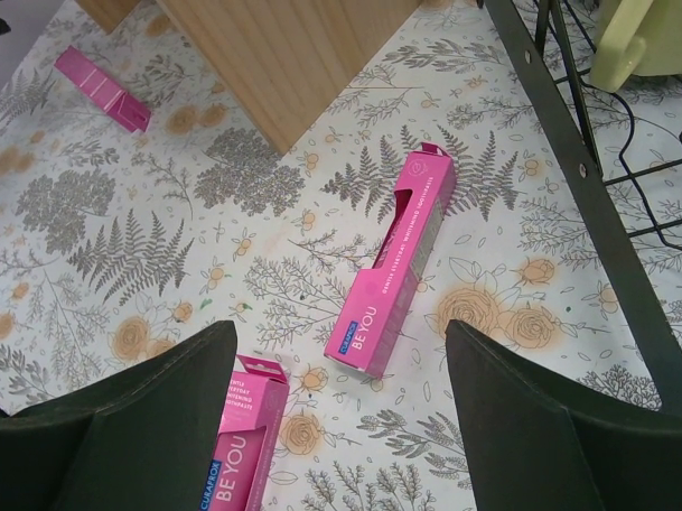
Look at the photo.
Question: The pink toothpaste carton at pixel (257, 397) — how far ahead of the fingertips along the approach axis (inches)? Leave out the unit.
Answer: 2

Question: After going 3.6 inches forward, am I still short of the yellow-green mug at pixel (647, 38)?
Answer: yes

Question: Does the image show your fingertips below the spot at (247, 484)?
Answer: no

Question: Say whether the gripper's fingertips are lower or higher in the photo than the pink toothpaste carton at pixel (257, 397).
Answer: higher

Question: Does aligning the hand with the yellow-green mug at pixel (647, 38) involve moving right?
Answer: yes

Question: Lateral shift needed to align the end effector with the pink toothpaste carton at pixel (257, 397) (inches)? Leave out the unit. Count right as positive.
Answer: -2

